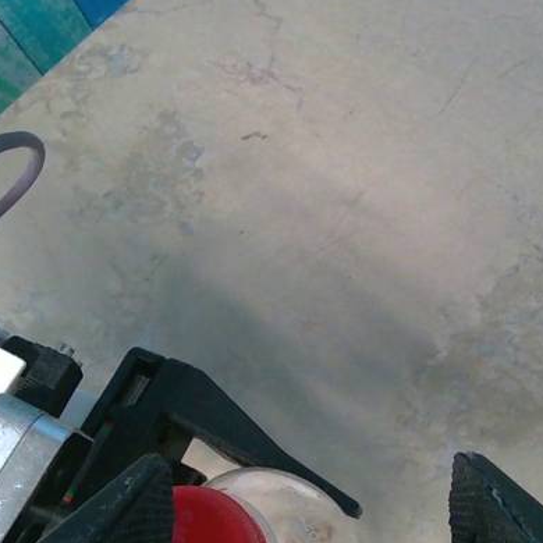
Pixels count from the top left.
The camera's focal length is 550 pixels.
The fingertips will meet the red cap at <208, 526> after a gripper-frame move of 19 mm left, 11 mm down and 1 mm back.
